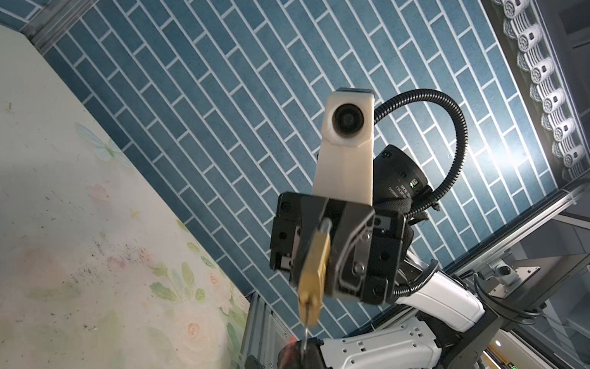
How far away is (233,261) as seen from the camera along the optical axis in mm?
694

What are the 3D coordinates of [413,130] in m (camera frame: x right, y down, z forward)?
(0.300, -0.124, 0.663)

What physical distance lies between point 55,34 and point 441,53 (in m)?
0.86

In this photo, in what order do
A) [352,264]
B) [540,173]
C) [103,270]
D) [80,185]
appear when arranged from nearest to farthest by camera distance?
1. [352,264]
2. [103,270]
3. [80,185]
4. [540,173]

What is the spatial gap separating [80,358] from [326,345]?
1.042ft

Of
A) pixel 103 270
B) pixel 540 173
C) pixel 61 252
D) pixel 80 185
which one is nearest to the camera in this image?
pixel 61 252

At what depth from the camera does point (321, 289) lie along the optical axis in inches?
4.51

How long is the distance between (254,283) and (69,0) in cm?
71.3

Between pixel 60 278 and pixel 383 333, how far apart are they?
18.04 inches

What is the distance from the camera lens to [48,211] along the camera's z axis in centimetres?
34.2

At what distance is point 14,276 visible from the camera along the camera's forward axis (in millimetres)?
262

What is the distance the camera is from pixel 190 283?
0.49 m

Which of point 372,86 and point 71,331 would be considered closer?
point 71,331

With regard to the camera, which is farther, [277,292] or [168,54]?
[277,292]

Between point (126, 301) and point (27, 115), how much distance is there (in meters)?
0.32

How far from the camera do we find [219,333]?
1.540ft

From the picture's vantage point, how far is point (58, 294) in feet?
0.93

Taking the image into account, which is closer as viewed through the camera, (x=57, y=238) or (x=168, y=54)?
(x=57, y=238)

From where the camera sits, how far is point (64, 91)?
54.5 centimetres

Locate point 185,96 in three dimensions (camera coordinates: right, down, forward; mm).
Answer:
(-257, -189, 634)

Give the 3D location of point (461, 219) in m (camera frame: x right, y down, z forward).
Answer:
(0.456, 0.094, 0.700)

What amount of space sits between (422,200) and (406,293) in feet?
0.40

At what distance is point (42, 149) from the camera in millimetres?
399
